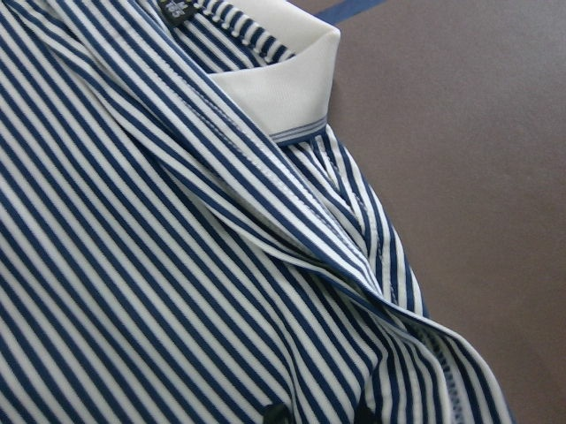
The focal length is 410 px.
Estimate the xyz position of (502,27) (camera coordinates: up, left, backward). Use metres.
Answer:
(0.095, -0.113, -0.211)

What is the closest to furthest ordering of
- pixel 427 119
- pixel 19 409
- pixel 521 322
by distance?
1. pixel 19 409
2. pixel 521 322
3. pixel 427 119

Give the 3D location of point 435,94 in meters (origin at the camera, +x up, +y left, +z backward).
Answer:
(0.056, -0.073, -0.197)

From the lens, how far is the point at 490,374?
0.14 meters

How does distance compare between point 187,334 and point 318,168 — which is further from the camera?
point 318,168

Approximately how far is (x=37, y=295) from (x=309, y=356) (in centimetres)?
10.4

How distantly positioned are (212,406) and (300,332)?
0.04 meters

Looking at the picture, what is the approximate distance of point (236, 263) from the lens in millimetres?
162

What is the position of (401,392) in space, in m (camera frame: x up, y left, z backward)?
(-0.064, -0.041, -0.144)

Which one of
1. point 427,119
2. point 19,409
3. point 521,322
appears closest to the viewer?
point 19,409

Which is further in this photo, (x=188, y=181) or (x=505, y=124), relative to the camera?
(x=505, y=124)

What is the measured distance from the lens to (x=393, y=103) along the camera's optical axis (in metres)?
0.20

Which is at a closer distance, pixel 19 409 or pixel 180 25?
pixel 19 409

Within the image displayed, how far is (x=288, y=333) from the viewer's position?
15.4 cm

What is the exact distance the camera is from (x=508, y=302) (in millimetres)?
171

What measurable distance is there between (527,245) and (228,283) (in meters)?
0.13

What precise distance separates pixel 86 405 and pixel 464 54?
0.743 feet

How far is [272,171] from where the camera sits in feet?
0.53

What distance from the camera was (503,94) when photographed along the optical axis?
0.20 m

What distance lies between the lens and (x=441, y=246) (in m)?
0.18

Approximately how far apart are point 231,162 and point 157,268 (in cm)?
5.1

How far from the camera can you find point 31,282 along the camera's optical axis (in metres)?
0.15

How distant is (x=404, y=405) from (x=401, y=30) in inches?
6.80
